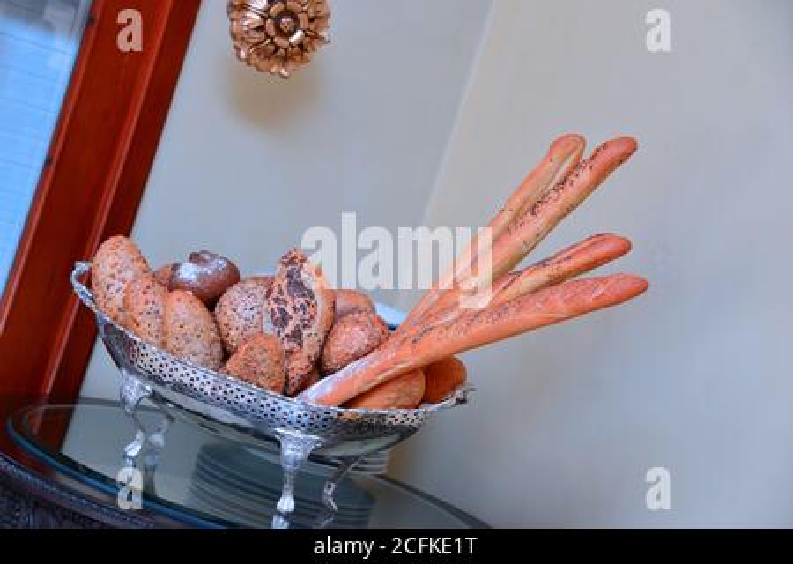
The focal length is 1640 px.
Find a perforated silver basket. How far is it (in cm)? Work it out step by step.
Position in the image: (247, 408)
Endpoints: (74, 291), (392, 446)
Size in pixels = √((392 − 74)² + (446 − 291)²) = 354 px
True size ≈ 36.0 cm
Distance = focal length × true size / size in pixels = 1640 × 36.0 / 354 = 166.8 cm
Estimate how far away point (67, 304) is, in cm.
212.7
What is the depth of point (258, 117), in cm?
226.5
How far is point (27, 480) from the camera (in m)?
1.644
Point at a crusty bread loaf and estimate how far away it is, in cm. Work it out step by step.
Position in the image: (300, 316)
Endpoints: (298, 251), (302, 388)
Size in pixels = √((302 − 298)² + (388 − 251)²) = 137 px
True size ≈ 14.3 cm
Distance = focal length × true size / size in pixels = 1640 × 14.3 / 137 = 171.2 cm
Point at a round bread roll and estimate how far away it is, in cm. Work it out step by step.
Position in the image: (115, 275)
Endpoints: (108, 316), (124, 237)
Size in pixels = √((124 − 108)² + (316 − 237)²) = 81 px
True size ≈ 8.5 cm
Distance = focal length × true size / size in pixels = 1640 × 8.5 / 81 = 172.1 cm
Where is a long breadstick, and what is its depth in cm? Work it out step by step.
Position in the image: (476, 332)
Endpoints: (300, 395), (642, 279)
Size in pixels = √((642 − 300)² + (395 − 279)²) = 361 px
True size ≈ 36.2 cm
Distance = focal length × true size / size in pixels = 1640 × 36.2 / 361 = 164.5 cm
